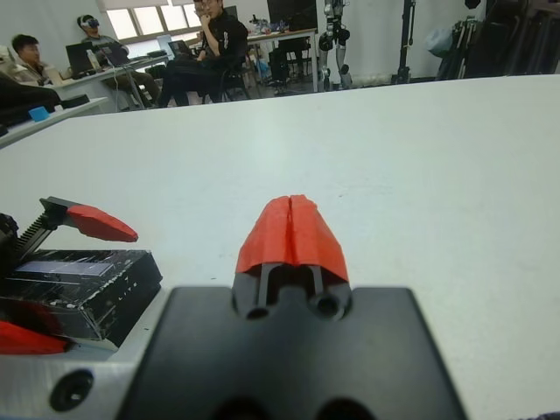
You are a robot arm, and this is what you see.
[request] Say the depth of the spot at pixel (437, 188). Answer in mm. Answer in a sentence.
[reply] From the viewpoint of this photo, the spot at pixel (437, 188) is 234 millimeters away.
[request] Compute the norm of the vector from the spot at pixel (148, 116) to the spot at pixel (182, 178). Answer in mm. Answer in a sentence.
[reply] As the crow flies, the spot at pixel (148, 116) to the spot at pixel (182, 178) is 444 millimeters.
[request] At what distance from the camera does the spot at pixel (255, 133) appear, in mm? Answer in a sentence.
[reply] Looking through the camera, the spot at pixel (255, 133) is about 433 millimeters away.
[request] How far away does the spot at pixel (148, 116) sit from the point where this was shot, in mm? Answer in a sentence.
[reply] Seen from the camera, the spot at pixel (148, 116) lies at a depth of 652 millimeters.
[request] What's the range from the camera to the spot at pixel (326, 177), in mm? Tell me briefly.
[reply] The spot at pixel (326, 177) sits 281 millimeters from the camera.
